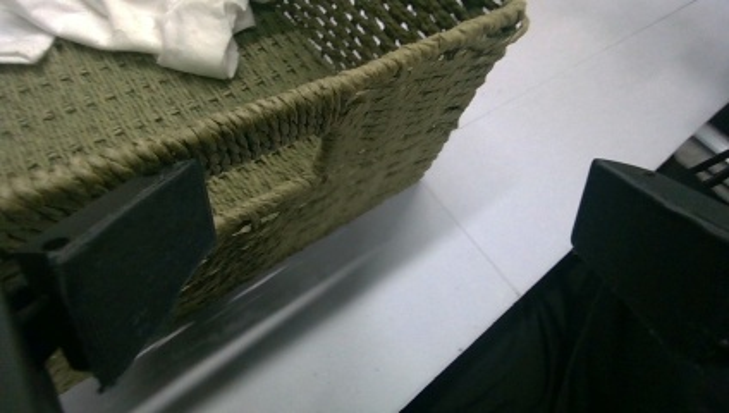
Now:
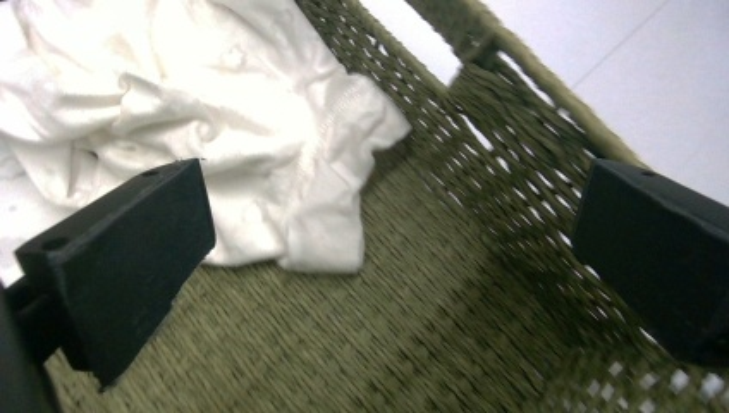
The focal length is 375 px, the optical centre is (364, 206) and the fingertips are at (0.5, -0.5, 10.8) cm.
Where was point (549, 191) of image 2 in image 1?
out of view
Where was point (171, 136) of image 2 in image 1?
out of view
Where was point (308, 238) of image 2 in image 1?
[183, 30]
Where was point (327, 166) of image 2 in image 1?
out of view
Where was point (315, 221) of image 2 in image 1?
[191, 17]
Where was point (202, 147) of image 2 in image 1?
out of view
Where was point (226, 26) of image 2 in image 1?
out of view
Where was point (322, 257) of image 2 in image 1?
[193, 48]
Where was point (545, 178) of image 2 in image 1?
out of view
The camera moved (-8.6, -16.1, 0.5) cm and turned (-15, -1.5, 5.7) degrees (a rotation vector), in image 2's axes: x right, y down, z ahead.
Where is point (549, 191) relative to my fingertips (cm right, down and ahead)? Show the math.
Same point in image 1: out of view, so can't triangulate
Depth by eye ≈ 15.1 cm
Right of the camera = (x - centre x) × depth / focal length = (549 - 364) × 15.1 / 375 = 7.4 cm
Down from the camera = (y - centre y) × depth / focal length = (191 - 206) × 15.1 / 375 = -0.6 cm
From the fingertips = (right, down, depth) - fingertips = (7.4, -0.6, 15.1) - (0.5, -0.5, 10.8) = (6.9, -0.1, 4.3) cm
Between the fingers? no
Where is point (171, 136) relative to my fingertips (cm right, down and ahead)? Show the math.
Same point in image 1: out of view, so can't triangulate
Depth by eye ≈ 17.5 cm
Right of the camera = (x - centre x) × depth / focal length = (171 - 364) × 17.5 / 375 = -9.0 cm
Down from the camera = (y - centre y) × depth / focal length = (136 - 206) × 17.5 / 375 = -3.3 cm
From the fingertips = (right, down, depth) - fingertips = (-9.0, -3.3, 17.5) - (0.5, -0.5, 10.8) = (-9.5, -2.8, 6.7) cm
Between the fingers? no
